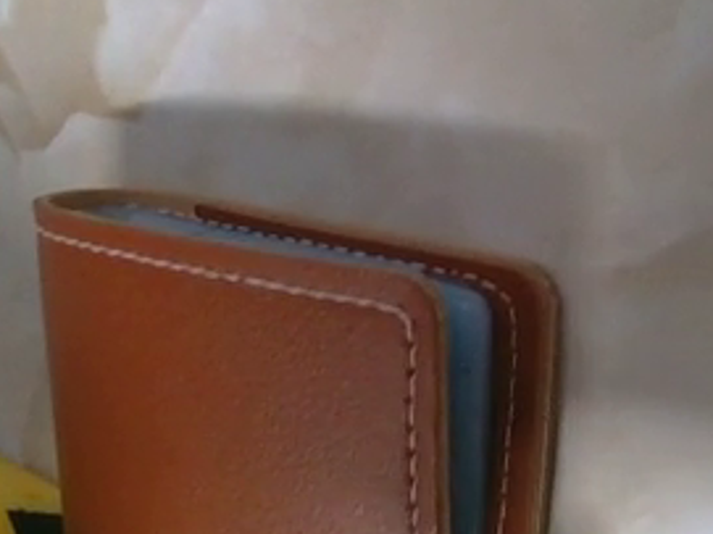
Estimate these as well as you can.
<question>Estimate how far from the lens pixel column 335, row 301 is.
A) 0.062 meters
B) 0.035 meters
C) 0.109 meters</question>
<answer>C)</answer>
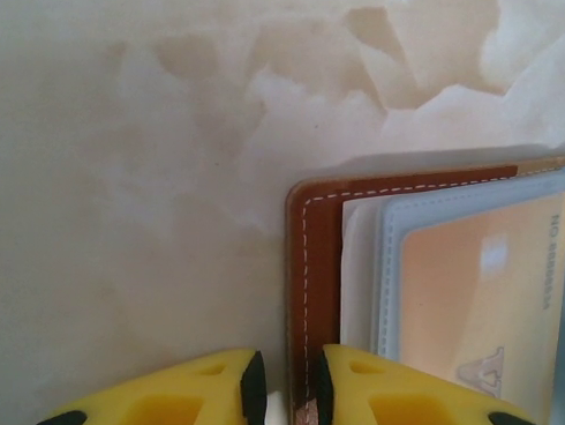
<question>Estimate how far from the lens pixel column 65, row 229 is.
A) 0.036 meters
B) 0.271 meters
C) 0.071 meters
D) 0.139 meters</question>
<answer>C)</answer>
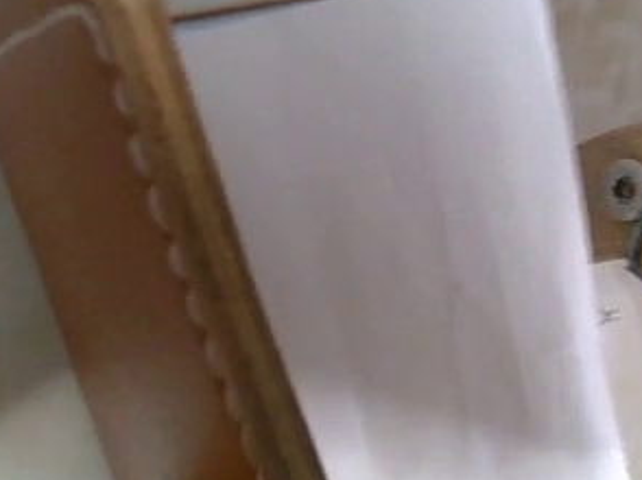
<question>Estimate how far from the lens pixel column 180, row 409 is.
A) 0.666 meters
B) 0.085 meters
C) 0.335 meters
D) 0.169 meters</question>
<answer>B)</answer>
